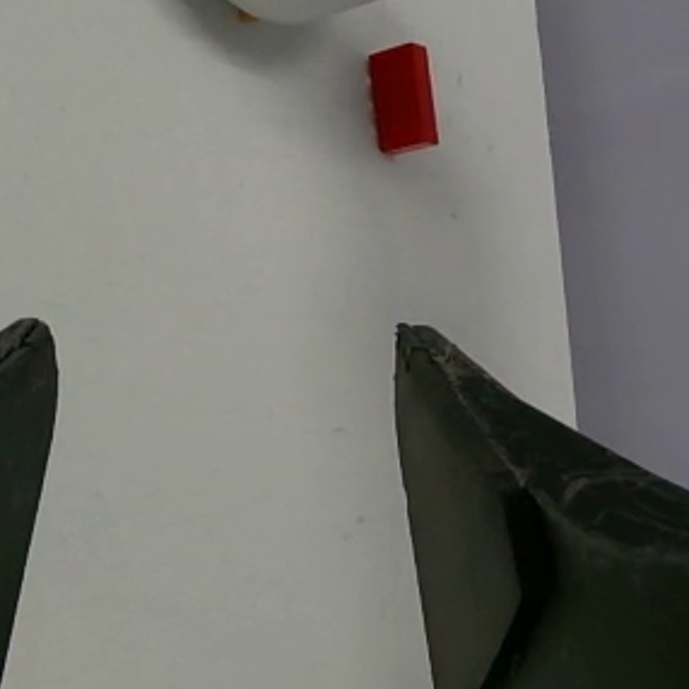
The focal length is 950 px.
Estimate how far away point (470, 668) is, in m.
0.093
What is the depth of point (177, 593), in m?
0.408
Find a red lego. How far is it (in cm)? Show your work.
Location: (401, 71)
Endpoints: (396, 45), (410, 150)
Size in pixels = √((410 - 396)² + (150 - 45)²) = 106 px
Actual size ≈ 6.6 cm
Depth = focal length · actual size / size in pixels = 950 · 6.6 / 106 = 59.2 cm
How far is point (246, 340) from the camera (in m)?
0.467
